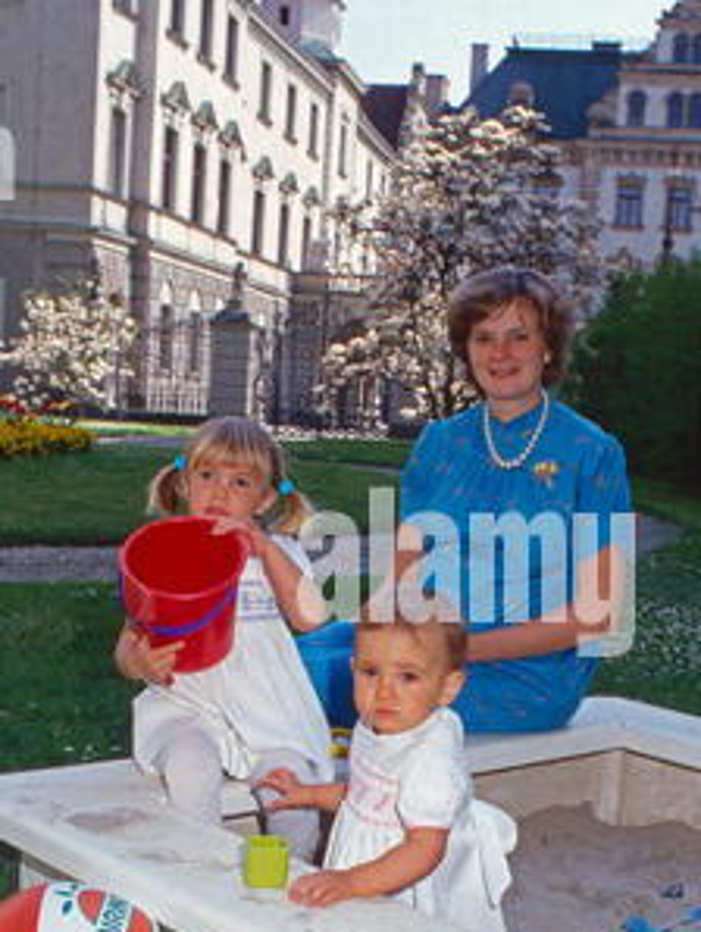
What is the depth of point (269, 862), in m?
2.799
